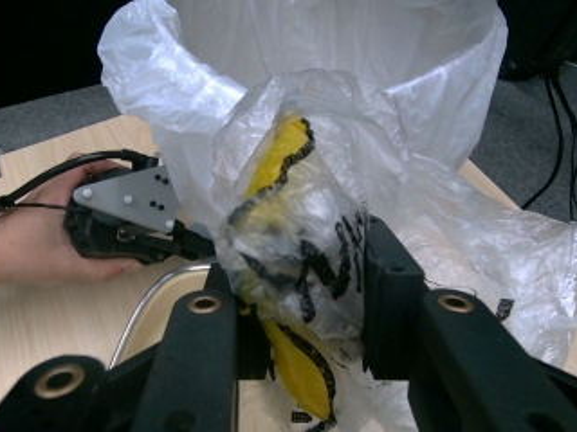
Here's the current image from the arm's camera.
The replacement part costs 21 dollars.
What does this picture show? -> A black gripper holds a crumpled clear plastic bag with yellow and black markings over a light wooden table, with more clear plastic behind it and a hand holding a device on the left.
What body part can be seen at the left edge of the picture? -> A person's hand
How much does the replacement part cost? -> 21 dollars
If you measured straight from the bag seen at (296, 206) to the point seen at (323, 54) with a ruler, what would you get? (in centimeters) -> 34.7 cm
